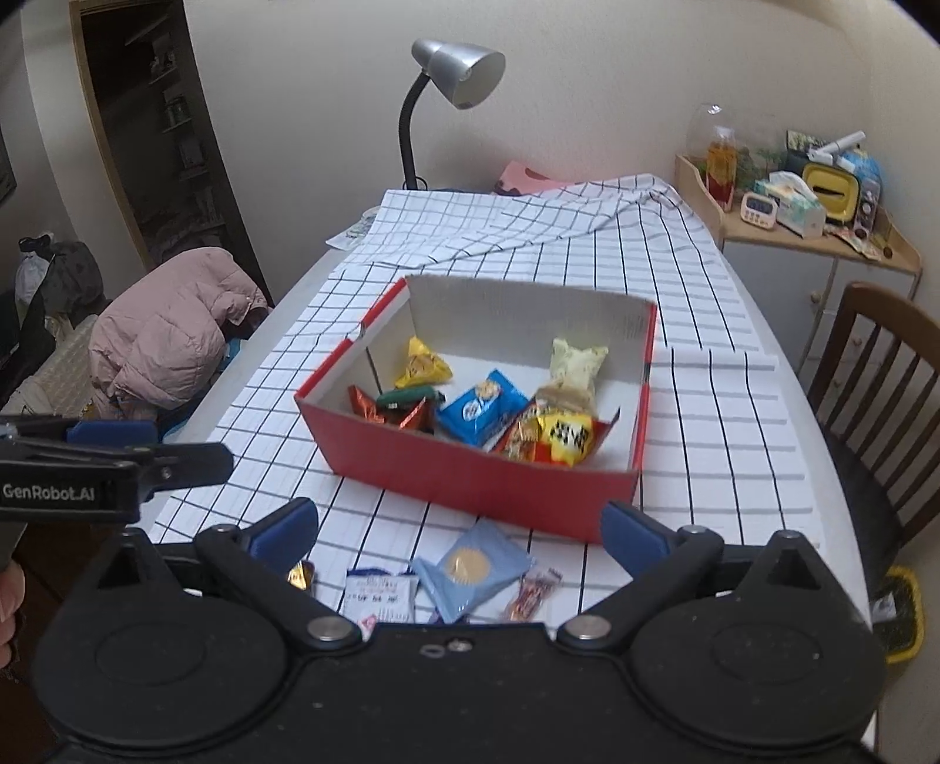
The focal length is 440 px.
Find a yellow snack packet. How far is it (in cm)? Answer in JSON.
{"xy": [426, 367], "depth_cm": 49.1}
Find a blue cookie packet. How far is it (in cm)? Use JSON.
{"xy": [481, 563], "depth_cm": 32.7}
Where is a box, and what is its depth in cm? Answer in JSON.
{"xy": [481, 324], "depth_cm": 49.5}
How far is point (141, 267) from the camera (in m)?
1.729
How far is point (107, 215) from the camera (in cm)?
144.8
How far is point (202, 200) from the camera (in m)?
2.690
